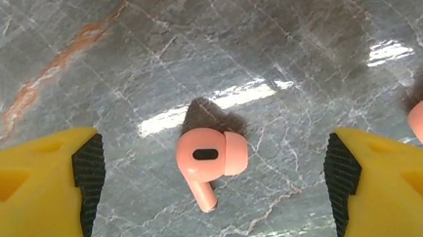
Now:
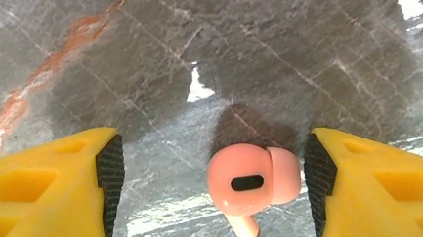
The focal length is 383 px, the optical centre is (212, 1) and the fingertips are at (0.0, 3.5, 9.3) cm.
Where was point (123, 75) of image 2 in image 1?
[115, 71]
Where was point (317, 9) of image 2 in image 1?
[261, 24]
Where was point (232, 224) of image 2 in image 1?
[195, 195]
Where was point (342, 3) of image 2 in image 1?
[278, 21]
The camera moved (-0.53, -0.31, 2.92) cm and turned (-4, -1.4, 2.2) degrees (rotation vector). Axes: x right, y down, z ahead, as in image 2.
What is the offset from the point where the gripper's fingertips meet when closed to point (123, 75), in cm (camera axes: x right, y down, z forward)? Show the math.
In image 1: (115, 71)
Lens distortion: small
With the camera's turn undone = (115, 71) rotated by (4, 1.4, -2.2) degrees = (128, 47)
Parallax in y = 47 - 75 = -28 px
Pixels from centre = 47 - 1 = 46 px
Depth = (focal length * move down - pixels from centre * move ahead) / parallax = (383 * (-0.31) - 46 * 2.92) / (-28) = (-118.73 - 134.32) / (-28) = -253.05 / (-28) = 9.0 cm
Right of the camera = (x - centre x) * depth / focal length = (123 - 212) * 9.0 / 383 = -2.1 cm
Down from the camera = (y - centre y) * depth / focal length = (75 - 1) * 9.0 / 383 = 1.7 cm
From the fingertips = (right, down, depth) - fingertips = (-2.1, 1.7, 9.0) - (0.0, 3.5, 9.3) = (-2.1, -1.8, -0.3) cm
Would closing now pinch that exact spot? maybe
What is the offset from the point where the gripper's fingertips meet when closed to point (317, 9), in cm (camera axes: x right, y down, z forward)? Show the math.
In image 1: (261, 24)
Lens distortion: small
With the camera's turn undone = (261, 24) rotated by (4, 1.4, -2.2) degrees = (271, -5)
Parallax in x = 271 - 317 = -46 px
Pixels from centre = 271 - 212 = 59 px
Depth = (focal length * move right - pixels from centre * move ahead) / parallax = (383 * (-0.53) - 59 * 2.92) / (-46) = (-202.99 - 172.28) / (-46) = -375.27 / (-46) = 8.2 cm
Right of the camera = (x - centre x) * depth / focal length = (317 - 212) * 8.2 / 383 = 2.2 cm
Down from the camera = (y - centre y) * depth / focal length = (9 - 1) * 8.2 / 383 = 0.2 cm
From the fingertips = (right, down, depth) - fingertips = (2.2, 0.2, 8.2) - (0.0, 3.5, 9.3) = (2.2, -3.3, -1.1) cm
Would closing now pinch that exact spot? no
